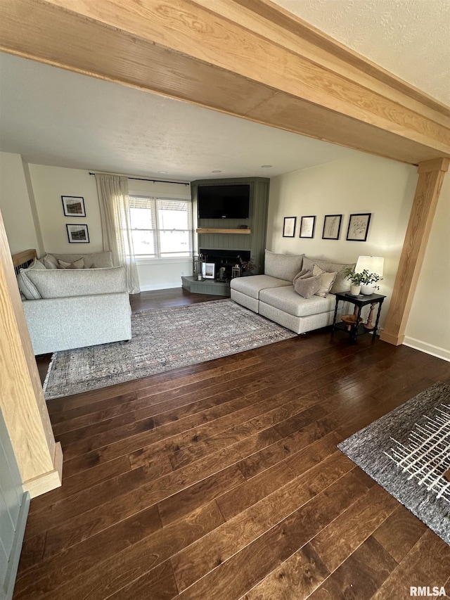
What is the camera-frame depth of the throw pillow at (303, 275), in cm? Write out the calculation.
Edge pixels: (292, 282), (312, 271)
Physical span across the line of sight ~ 38.2 cm
Apparent span = sqrt((312 - 292)**2 + (282 - 271)**2) = 23 px
Focal length ~ 230 px
Distance = focal length * physical span / apparent span = 230 * 38.2 / 23 = 382.0 cm
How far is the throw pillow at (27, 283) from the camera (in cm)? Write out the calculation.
Edge pixels: (29, 269), (29, 299)
Physical span across the line of sight ~ 31.8 cm
Apparent span = 299 - 269 = 30 px
Distance = focal length * physical span / apparent span = 230 * 31.8 / 30 = 243.8 cm
